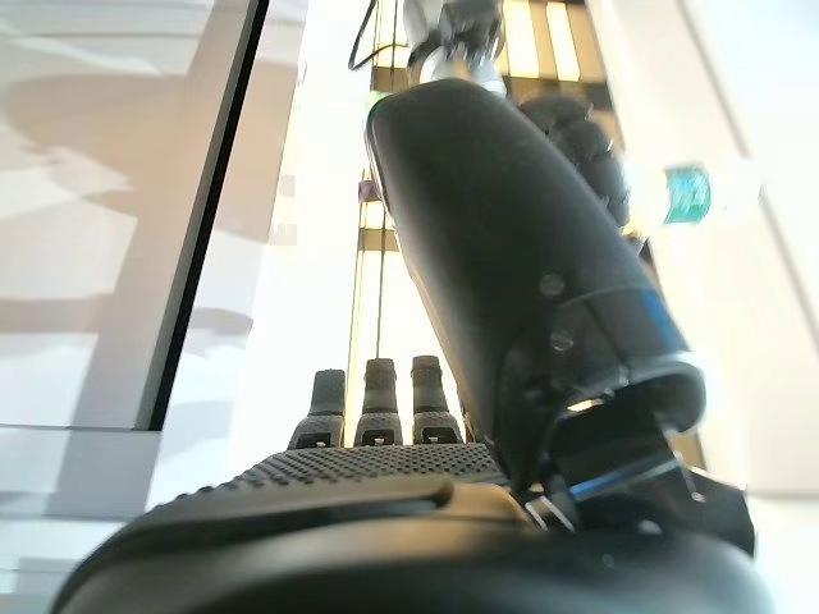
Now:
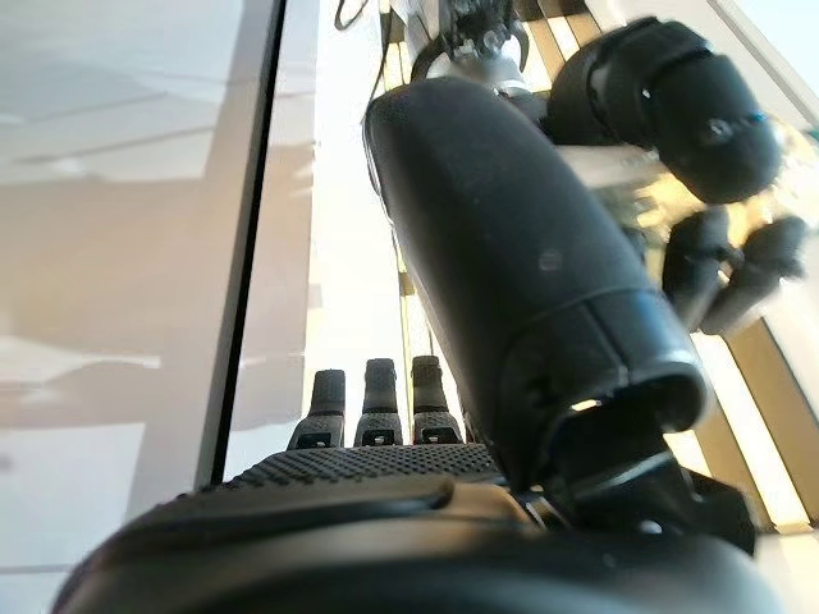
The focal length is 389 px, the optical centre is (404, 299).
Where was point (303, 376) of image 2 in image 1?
[261, 291]
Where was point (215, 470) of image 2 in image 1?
[171, 361]
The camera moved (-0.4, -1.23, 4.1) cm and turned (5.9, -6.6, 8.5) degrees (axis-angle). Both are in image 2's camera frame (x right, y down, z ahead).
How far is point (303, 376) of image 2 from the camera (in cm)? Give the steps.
In image 1: (261, 291)
Lens distortion: small
With the camera's turn undone = (261, 291) rotated by (-5.9, 6.6, -8.5) degrees = (313, 348)
Disparity in y = 348 - 376 = -28 px
Pixels from centre = 348 - 299 = 49 px
Depth = (focal length × move down - pixels from centre × move ahead) / disparity = (389 × (-1.23) - 49 × 4.1) / (-28) = (-478.47 - 200.9) / (-28) = -679.37 / (-28) = 24.3 cm
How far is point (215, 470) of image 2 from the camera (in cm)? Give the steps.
In image 1: (171, 361)
Lens distortion: small
With the camera's turn undone = (171, 361) rotated by (-5.9, 6.6, -8.5) degrees = (237, 428)
Disparity in y = 428 - 470 = -42 px
Pixels from centre = 428 - 299 = 129 px
Depth = (focal length × move down - pixels from centre × move ahead) / disparity = (389 × (-1.23) - 129 × 4.1) / (-42) = (-478.47 - 528.9) / (-42) = -1007.37 / (-42) = 24.0 cm
